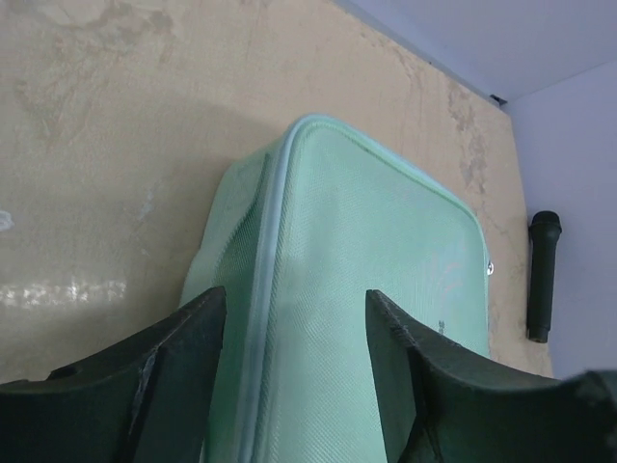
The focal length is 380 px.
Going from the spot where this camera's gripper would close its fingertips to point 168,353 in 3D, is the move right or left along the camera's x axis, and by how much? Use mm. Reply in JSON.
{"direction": "left", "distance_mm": 26}

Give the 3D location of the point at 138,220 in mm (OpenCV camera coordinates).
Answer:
(-104, -8, 221)

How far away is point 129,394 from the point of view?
6.9 centimetres

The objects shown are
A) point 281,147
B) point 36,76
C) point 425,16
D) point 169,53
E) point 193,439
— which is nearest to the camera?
point 193,439

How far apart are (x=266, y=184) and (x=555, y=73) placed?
698 millimetres

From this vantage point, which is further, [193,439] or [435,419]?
[193,439]

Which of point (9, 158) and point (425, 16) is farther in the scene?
point (425, 16)

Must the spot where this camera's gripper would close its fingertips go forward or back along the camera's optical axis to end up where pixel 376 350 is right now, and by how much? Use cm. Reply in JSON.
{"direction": "back", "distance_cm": 2.5}

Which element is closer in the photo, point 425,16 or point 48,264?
point 48,264

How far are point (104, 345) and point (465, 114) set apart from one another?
0.56 m

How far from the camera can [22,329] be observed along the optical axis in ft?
0.58

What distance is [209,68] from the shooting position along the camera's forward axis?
272 mm

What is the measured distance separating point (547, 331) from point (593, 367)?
126mm

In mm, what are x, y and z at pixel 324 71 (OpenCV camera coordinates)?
(9, -156, 359)

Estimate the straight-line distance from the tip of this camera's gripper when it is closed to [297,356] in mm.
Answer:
29

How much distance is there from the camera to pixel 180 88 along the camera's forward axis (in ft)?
0.83

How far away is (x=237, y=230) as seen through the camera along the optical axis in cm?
17.1

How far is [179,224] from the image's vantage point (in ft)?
0.78

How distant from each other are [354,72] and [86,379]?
0.39 meters

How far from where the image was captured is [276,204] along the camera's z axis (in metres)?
0.16

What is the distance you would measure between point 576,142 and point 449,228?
55.5cm

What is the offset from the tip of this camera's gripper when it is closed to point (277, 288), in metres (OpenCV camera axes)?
(-0.007, -0.002, 0.008)

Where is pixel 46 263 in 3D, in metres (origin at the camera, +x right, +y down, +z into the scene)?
(-0.135, 0.015, 0.187)

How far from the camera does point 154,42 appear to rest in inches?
9.69

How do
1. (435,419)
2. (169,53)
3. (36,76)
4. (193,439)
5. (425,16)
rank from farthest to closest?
1. (425,16)
2. (169,53)
3. (36,76)
4. (193,439)
5. (435,419)

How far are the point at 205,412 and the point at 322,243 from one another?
0.09m

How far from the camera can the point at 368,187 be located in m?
0.21
